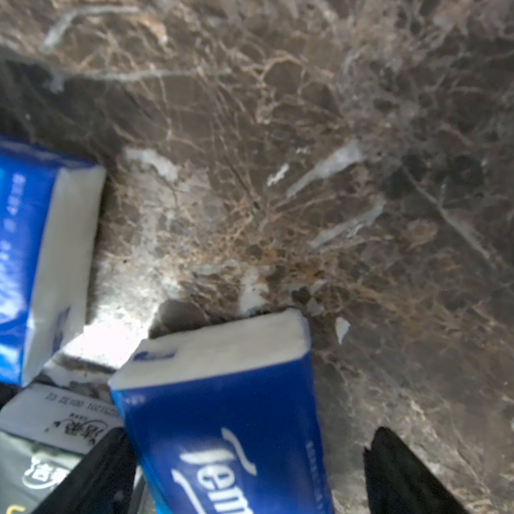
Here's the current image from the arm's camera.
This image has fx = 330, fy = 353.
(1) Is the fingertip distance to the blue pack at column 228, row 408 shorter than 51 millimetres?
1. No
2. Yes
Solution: 2
